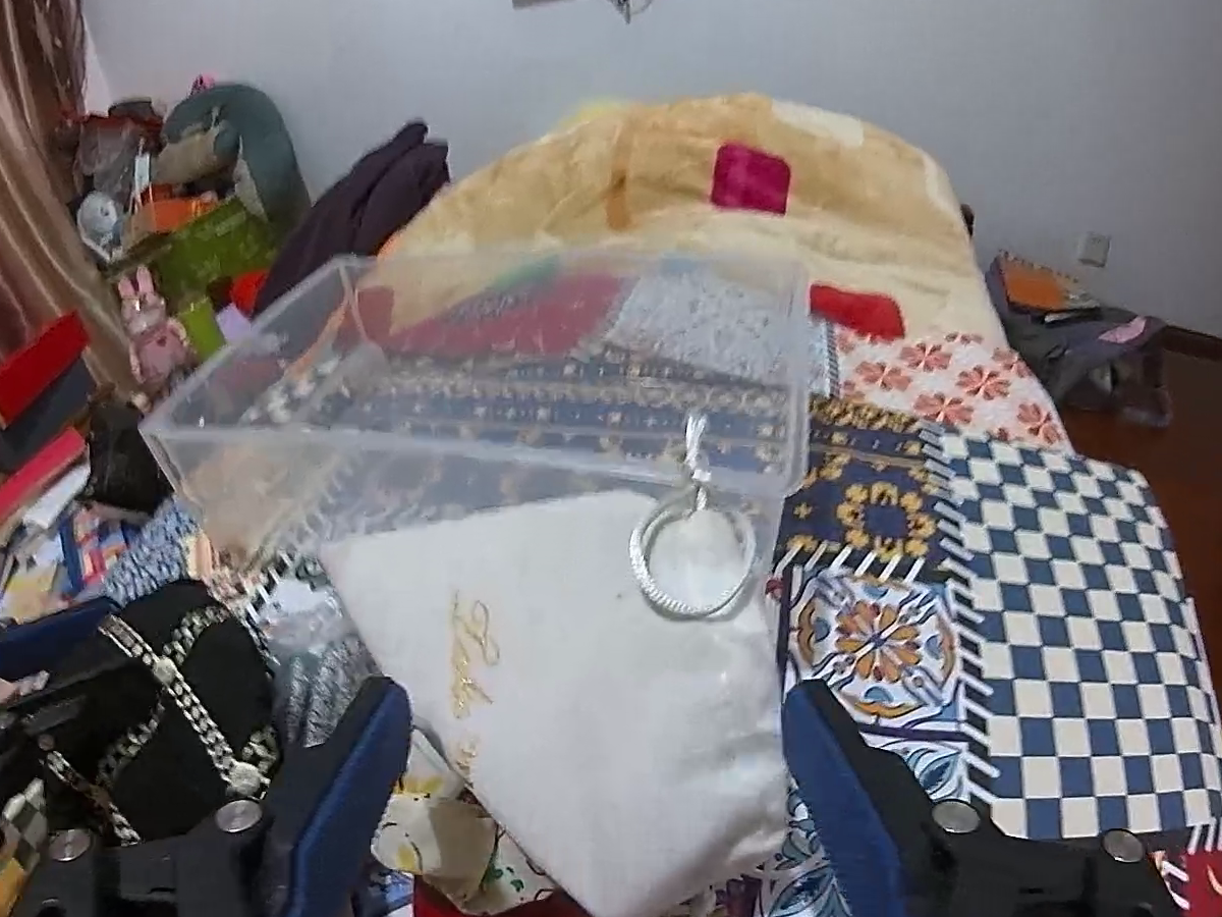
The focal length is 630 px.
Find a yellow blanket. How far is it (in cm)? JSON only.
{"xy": [873, 214], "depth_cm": 58.3}
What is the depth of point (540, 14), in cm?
111.0
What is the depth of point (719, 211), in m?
0.596
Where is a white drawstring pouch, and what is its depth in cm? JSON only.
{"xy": [612, 730], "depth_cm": 12.2}
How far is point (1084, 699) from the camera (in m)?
0.169
